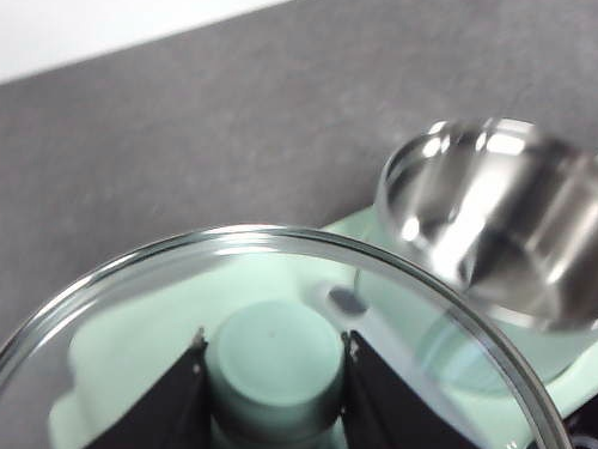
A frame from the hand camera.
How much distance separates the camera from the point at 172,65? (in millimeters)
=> 616 mm
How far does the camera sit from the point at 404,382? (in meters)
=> 0.10 m
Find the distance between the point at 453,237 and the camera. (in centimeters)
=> 42 cm
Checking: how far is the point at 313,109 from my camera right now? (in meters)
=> 0.58 m
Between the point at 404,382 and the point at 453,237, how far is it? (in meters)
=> 0.34 m
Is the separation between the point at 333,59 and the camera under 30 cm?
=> Nope
